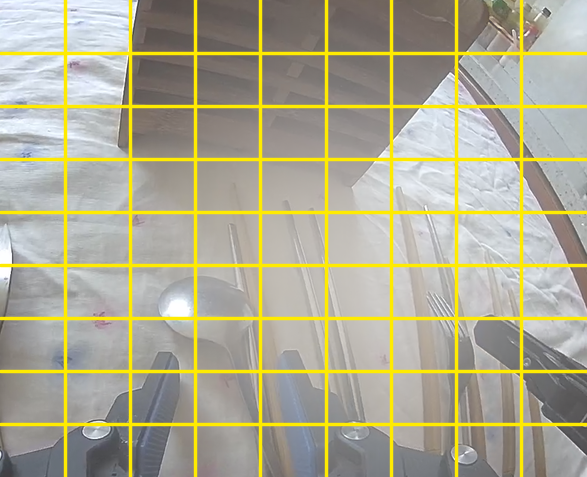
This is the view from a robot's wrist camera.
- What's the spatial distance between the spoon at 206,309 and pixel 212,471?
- Going straight from the spoon at 206,309 to pixel 212,471 covers 5.9 centimeters.
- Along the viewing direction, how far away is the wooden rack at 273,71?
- In camera coordinates, the wooden rack at 273,71 has a depth of 15.0 centimeters.
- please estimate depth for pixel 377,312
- Along the camera's viewing axis, pixel 377,312 is 17.9 centimeters out.
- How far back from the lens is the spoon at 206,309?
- The depth at the spoon at 206,309 is 13.2 centimeters.
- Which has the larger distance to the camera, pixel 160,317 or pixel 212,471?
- Between pixel 160,317 and pixel 212,471, the one lying at greater depth is pixel 160,317.
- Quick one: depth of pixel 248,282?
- The camera sees pixel 248,282 at a depth of 15.2 centimeters.
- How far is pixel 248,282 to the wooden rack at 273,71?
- Measured point to point, pixel 248,282 and the wooden rack at 273,71 are 9.1 centimeters apart.
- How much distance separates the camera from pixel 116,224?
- Pixel 116,224 lies at roughly 13.8 centimeters from the camera.
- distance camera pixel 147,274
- The depth at pixel 147,274 is 13.3 centimeters.
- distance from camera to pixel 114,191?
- The estimated depth of pixel 114,191 from the camera is 14.6 centimeters.
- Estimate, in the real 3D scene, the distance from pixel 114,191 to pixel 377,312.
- The actual distance between pixel 114,191 and pixel 377,312 is close to 13.6 centimeters.
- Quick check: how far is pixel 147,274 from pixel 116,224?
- The distance of pixel 147,274 from pixel 116,224 is about 2.6 centimeters.
